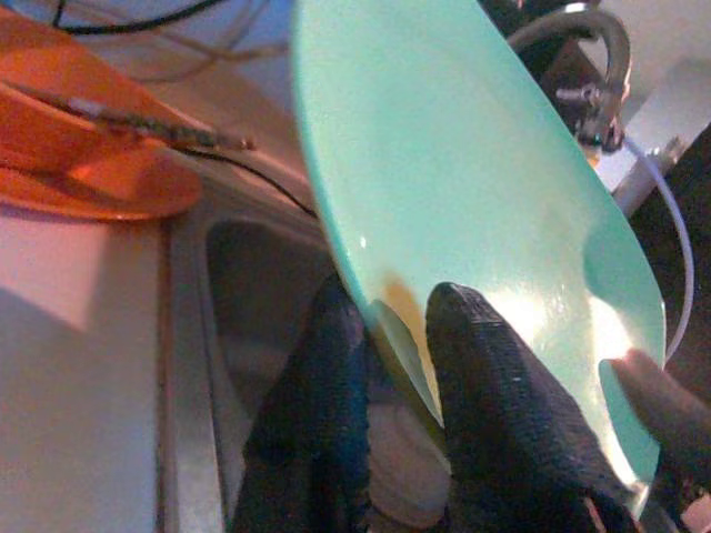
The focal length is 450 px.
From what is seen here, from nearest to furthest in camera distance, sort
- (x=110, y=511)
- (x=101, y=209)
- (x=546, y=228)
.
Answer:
(x=110, y=511)
(x=546, y=228)
(x=101, y=209)

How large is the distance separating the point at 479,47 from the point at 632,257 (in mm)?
143

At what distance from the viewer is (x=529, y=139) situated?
0.762 ft

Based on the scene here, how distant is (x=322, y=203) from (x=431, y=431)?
0.05m

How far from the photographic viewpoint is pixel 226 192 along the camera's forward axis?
1.474ft

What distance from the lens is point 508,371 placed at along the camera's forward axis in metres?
0.07

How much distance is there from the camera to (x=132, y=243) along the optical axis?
278 mm

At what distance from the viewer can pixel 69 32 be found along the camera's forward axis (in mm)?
364

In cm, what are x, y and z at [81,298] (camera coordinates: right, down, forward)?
(-13.0, 1.1, 21.2)

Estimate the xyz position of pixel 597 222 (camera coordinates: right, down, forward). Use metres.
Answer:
(0.136, -0.029, 0.248)

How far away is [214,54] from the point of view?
1.470 ft

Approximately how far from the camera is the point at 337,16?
0.410 feet

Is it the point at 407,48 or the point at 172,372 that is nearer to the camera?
the point at 407,48

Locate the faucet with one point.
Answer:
(618, 50)

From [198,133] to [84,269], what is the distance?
0.306ft

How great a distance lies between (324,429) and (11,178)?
275 mm

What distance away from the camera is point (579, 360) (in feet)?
0.61

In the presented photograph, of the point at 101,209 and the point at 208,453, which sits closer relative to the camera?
the point at 208,453
